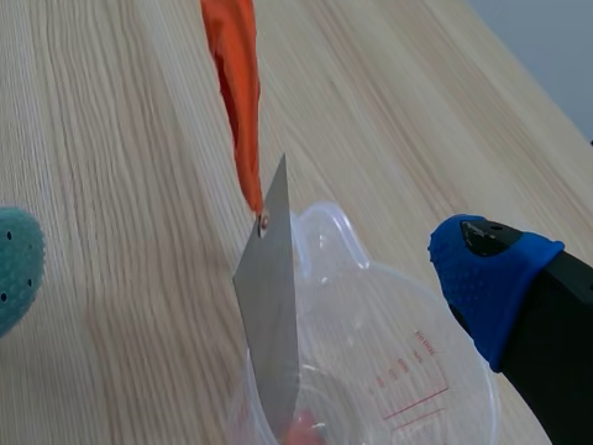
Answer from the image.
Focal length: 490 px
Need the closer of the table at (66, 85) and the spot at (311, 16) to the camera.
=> The table at (66, 85).
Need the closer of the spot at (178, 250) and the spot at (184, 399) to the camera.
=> The spot at (184, 399).
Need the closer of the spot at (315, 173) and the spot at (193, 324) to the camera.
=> The spot at (193, 324).
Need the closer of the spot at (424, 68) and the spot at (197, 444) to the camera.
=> The spot at (197, 444).
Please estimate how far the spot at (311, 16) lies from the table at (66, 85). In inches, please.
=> 9.3 in.
